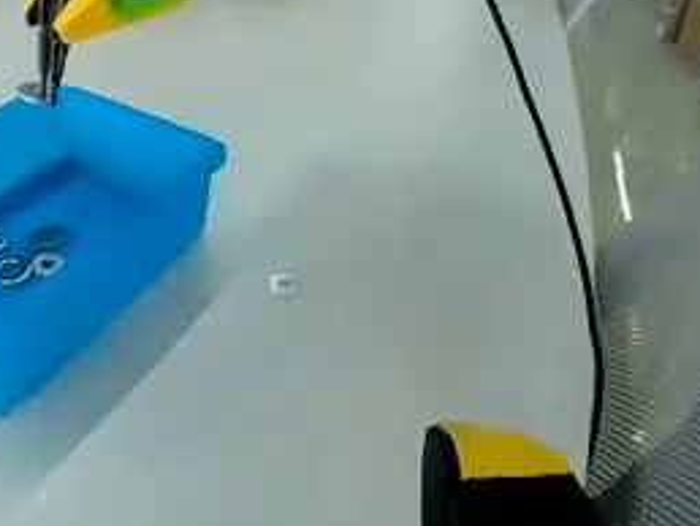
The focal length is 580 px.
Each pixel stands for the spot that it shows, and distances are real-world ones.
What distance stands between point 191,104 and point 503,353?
0.283 meters

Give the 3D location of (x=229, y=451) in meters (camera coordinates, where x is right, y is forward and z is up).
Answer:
(-0.042, 0.208, -0.073)

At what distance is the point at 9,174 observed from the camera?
27.0cm

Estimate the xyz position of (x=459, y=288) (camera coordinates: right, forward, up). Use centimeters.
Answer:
(6.1, 31.5, -1.5)

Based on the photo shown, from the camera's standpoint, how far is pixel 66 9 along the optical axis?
0.151m

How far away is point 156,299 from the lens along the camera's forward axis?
0.836 ft

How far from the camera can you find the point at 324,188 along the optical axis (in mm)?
356

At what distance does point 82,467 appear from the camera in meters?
0.183

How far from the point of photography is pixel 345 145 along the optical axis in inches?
16.03

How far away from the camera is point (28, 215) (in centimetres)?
26.7

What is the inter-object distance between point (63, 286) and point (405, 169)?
0.264 metres

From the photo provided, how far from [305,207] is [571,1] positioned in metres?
1.015

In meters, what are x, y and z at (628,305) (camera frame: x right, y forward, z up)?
(0.180, 0.336, -0.032)

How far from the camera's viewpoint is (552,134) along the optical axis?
1.684ft

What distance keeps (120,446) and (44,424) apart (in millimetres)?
31

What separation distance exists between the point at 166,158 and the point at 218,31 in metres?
0.312

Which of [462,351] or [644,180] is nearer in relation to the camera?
[462,351]

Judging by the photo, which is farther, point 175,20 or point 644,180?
point 644,180

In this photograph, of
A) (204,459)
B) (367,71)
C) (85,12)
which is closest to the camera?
(85,12)

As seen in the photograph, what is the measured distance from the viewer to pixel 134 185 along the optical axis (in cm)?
29.7

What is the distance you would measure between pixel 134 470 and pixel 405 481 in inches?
4.08

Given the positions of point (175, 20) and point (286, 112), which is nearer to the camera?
point (286, 112)

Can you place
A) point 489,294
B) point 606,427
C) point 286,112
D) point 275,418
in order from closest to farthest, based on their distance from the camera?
1. point 275,418
2. point 606,427
3. point 489,294
4. point 286,112
